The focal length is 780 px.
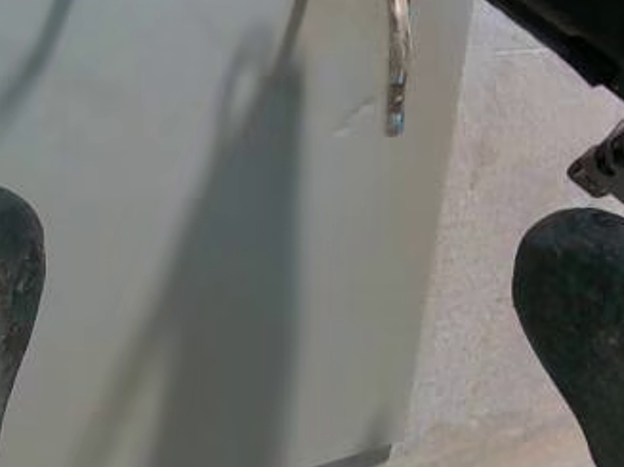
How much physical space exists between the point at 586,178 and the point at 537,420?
17.4 cm

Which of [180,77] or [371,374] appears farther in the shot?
[371,374]

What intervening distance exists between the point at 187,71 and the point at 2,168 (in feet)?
0.165

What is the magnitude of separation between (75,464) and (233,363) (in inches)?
2.00

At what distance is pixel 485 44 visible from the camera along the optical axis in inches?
9.98

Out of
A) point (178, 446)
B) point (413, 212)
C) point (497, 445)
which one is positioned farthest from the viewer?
point (497, 445)

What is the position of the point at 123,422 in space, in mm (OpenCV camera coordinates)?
(-50, 50, 207)

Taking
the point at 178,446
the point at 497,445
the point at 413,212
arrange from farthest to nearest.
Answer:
the point at 497,445
the point at 413,212
the point at 178,446

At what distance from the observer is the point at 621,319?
0.086 m

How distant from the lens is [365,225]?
241 millimetres

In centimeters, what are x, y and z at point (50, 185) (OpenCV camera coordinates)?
(-6.0, -1.1, 17.3)

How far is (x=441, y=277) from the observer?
275mm

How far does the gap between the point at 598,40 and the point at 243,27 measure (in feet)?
0.268

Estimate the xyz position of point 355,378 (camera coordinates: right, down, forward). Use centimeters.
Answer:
(1.4, 4.7, 26.1)

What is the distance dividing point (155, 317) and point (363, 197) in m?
0.074

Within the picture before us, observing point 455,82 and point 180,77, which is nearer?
point 180,77

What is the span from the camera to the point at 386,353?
0.877ft

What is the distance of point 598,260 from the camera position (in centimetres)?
9.3

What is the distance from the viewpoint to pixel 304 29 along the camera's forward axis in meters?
0.204

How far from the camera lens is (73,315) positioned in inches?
7.36

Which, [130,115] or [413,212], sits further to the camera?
[413,212]

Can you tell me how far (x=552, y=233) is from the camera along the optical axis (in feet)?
0.325
